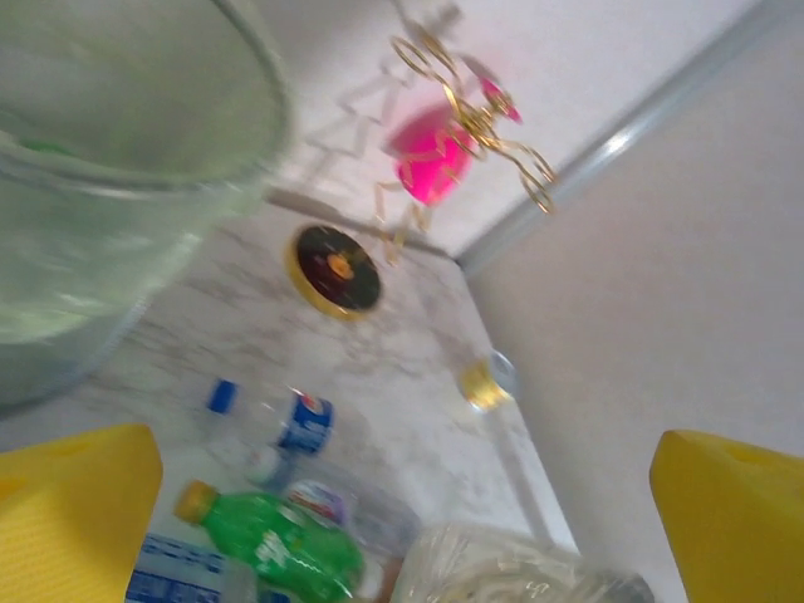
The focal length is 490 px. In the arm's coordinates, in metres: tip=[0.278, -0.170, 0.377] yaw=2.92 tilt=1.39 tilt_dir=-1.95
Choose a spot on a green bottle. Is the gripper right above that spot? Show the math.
Green bottle: at (303, 555)
Spot straight below the gripper: below the picture
Gap right in the picture ≈ 0.151 m
Gap up in the picture ≈ 0.094 m
Picture right, in the arm's axes = (cos(yaw), sin(yaw)) = (cos(2.92), sin(2.92)) = (-0.976, 0.220)
Picture up, in the arm's axes = (-sin(yaw), cos(yaw)) = (-0.220, -0.976)
Move = gap right × picture right + gap up × picture up = 0.151 × (-0.976, 0.220) + 0.094 × (-0.220, -0.976) = (-0.168, -0.059) m
Target = tip + move = (0.278, -0.170) + (-0.168, -0.059) = (0.110, -0.229) m
Distance to move = √((-0.168)² + (-0.059)²) = 0.178 m
Lined up (within 0.02 m)? 0.178 ≥ 0.02, so no
